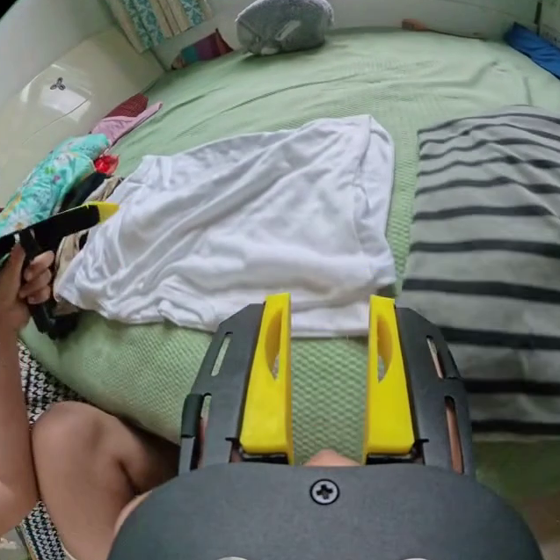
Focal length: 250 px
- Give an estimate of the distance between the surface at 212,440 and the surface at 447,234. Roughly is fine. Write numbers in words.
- twenty-one centimetres
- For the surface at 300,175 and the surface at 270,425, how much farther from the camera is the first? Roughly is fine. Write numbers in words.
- twenty-eight centimetres
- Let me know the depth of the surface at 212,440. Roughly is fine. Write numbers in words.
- six centimetres
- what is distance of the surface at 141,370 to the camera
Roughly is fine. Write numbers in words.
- thirty-one centimetres
